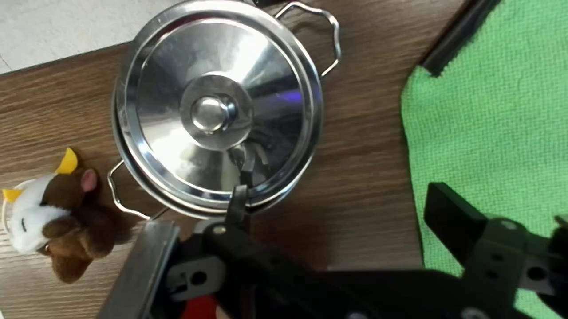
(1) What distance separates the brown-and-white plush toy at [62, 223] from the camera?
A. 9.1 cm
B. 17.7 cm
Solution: B. 17.7 cm
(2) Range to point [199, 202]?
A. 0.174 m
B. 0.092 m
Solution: A. 0.174 m
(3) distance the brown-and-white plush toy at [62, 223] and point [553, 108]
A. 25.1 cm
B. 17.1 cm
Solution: A. 25.1 cm
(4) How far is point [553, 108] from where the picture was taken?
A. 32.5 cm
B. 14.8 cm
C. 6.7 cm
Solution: B. 14.8 cm
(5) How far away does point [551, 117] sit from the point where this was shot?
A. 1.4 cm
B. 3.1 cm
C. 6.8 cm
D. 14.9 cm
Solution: D. 14.9 cm
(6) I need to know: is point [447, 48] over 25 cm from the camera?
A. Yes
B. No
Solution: B. No
